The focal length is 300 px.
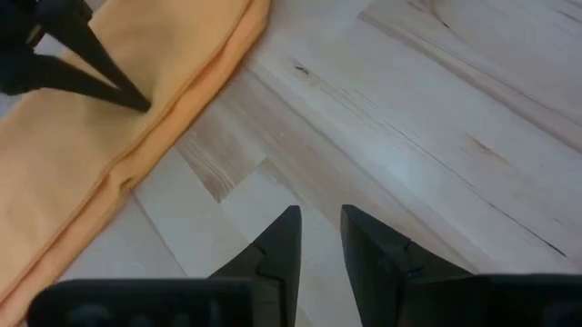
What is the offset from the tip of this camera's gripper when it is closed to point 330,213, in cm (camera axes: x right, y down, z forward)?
(1.1, 0.8, 5.2)

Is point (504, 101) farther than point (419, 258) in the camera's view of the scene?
Yes

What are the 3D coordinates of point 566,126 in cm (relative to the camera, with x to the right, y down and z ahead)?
(13.3, -1.9, 14.1)

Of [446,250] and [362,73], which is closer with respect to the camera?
[446,250]

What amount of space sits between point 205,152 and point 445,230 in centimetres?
14.8

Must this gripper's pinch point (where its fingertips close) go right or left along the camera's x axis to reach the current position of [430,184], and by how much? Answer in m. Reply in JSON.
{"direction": "right", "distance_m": 0.061}

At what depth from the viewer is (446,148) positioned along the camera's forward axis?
0.505 ft

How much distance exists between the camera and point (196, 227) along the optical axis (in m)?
0.18

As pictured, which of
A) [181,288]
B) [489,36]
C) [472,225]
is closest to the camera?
[181,288]

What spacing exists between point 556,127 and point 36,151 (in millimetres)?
345

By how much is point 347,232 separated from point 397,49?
0.13 m

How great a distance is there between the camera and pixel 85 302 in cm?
3.5

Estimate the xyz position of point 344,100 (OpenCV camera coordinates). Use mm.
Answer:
(32, -39, 178)

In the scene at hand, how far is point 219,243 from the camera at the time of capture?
17.5cm

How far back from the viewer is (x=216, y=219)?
0.591ft

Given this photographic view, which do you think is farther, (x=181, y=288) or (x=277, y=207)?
(x=277, y=207)

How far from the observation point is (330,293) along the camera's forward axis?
150mm

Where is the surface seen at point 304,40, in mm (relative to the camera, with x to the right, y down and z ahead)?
(9, -85, 200)

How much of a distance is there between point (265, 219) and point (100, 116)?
0.15 meters

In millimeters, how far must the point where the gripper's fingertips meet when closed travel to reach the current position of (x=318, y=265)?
58

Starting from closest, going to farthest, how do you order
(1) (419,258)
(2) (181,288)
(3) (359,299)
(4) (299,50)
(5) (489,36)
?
(2) (181,288)
(1) (419,258)
(3) (359,299)
(5) (489,36)
(4) (299,50)

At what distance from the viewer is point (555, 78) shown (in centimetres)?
14.8

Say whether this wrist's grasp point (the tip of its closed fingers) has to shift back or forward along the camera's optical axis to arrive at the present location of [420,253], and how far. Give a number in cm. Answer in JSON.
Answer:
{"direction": "back", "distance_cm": 4.1}

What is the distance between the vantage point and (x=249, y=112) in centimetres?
19.6

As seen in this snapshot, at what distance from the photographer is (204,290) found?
0.04 meters

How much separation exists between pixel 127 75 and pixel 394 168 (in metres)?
0.20

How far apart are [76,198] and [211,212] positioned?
0.351ft
